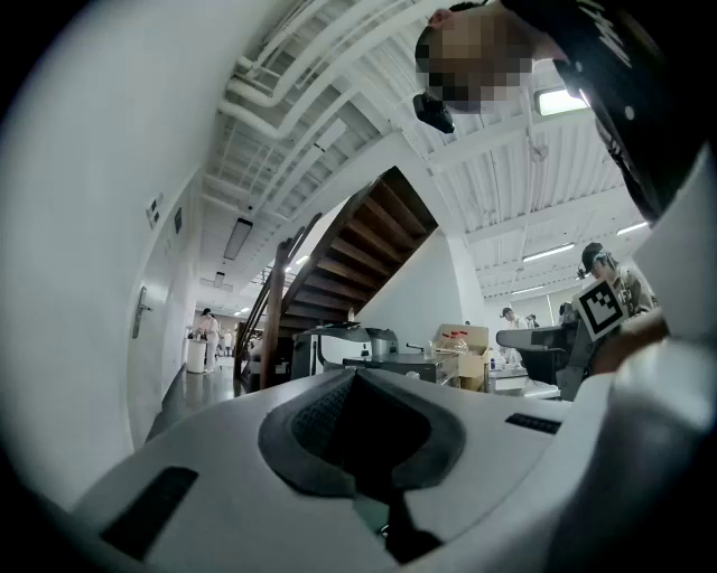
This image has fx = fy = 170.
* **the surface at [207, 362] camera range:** 3.06 meters
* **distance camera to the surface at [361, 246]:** 2.03 meters
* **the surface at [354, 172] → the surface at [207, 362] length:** 4.79 meters
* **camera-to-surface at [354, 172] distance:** 1.35 meters
